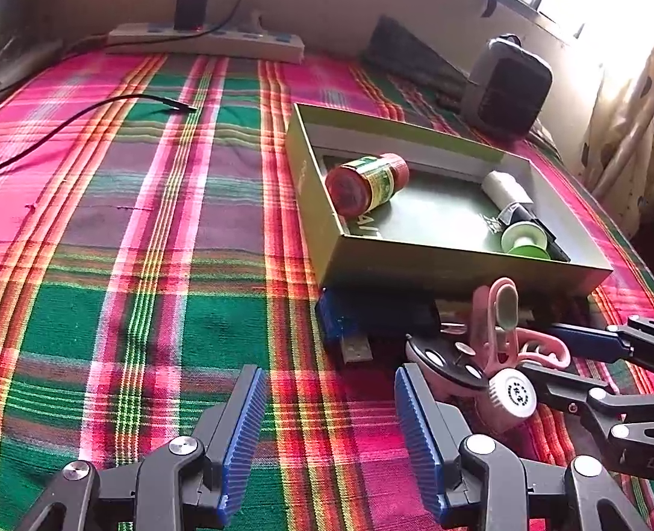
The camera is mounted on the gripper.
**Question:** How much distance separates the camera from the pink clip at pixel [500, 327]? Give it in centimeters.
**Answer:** 16.3

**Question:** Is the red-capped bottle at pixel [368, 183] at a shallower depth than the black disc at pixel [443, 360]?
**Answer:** No

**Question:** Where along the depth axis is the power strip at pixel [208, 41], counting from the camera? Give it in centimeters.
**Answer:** 38.2

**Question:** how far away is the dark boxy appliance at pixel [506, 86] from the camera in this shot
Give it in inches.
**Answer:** 15.8

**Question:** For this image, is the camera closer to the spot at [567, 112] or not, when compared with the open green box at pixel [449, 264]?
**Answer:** No

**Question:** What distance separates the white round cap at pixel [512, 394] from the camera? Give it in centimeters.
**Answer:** 14.8

